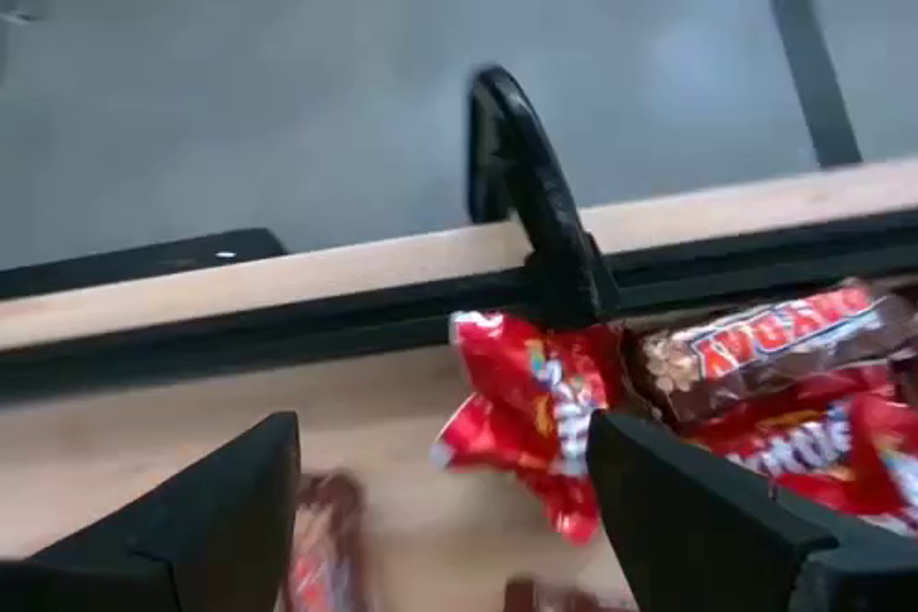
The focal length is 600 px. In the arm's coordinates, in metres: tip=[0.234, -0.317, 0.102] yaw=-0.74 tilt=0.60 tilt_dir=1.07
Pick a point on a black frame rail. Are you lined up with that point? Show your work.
Black frame rail: at (163, 352)
Going straight down, the gripper lands at: (472, 447)
Gap right in the picture ≈ -0.115 m
Gap up in the picture ≈ 0.036 m
Picture right, in the arm's axes = (cos(yaw), sin(yaw)) = (cos(-0.74), sin(-0.74)) = (0.738, -0.674)
Picture up, in the arm's axes = (-sin(yaw), cos(yaw)) = (0.674, 0.738)
Move = gap right · picture right + gap up · picture up = -0.115 · (0.738, -0.674) + 0.036 · (0.674, 0.738) = (-0.061, 0.104) m
New position = tip + move = (0.234, -0.317) + (-0.061, 0.104) = (0.173, -0.213) m
Length of the move = √((-0.061)² + 0.104²) = 0.121 m
Lined up (within 0.02 m)? 0.121 ≥ 0.02, so no
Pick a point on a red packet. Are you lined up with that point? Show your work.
Red packet: at (532, 416)
Going straight down, the gripper lands at: (472, 447)
Gap right in the picture ≈ 0.019 m
Gap up in the picture ≈ 0.009 m
Picture right, in the arm's axes = (cos(yaw), sin(yaw)) = (cos(-0.74), sin(-0.74)) = (0.738, -0.674)
Picture up, in the arm's axes = (-sin(yaw), cos(yaw)) = (0.674, 0.738)
Move = gap right · picture right + gap up · picture up = 0.019 · (0.738, -0.674) + 0.009 · (0.674, 0.738) = (0.020, -0.006) m
New position = tip + move = (0.234, -0.317) + (0.020, -0.006) = (0.254, -0.323) m
Length of the move = √(0.020² + (-0.006)²) = 0.021 m
Lined up (within 0.02 m)? 0.021 ≥ 0.02, so no
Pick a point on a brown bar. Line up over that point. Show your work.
Brown bar: at (773, 342)
Going straight down, the gripper lands at: (472, 447)
Gap right in the picture ≈ 0.096 m
Gap up in the picture ≈ 0.032 m
Picture right, in the arm's axes = (cos(yaw), sin(yaw)) = (cos(-0.74), sin(-0.74)) = (0.738, -0.674)
Picture up, in the arm's axes = (-sin(yaw), cos(yaw)) = (0.674, 0.738)
Move = gap right · picture right + gap up · picture up = 0.096 · (0.738, -0.674) + 0.032 · (0.674, 0.738) = (0.092, -0.041) m
New position = tip + move = (0.234, -0.317) + (0.092, -0.041) = (0.326, -0.358) m
Length of the move = √(0.092² + (-0.041)²) = 0.101 m
Already lined up (within 0.02 m)? 0.101 ≥ 0.02, so no
